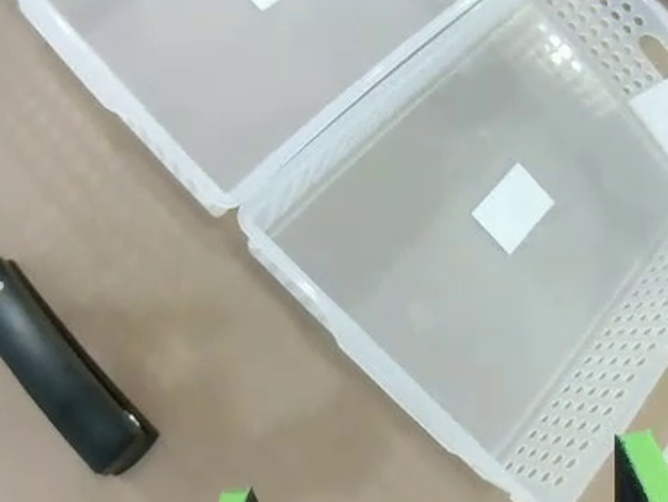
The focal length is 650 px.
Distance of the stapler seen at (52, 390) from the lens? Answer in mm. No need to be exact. 273 millimetres.
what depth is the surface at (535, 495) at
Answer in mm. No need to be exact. 309 millimetres.
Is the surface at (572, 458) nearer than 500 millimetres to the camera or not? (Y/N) Y.
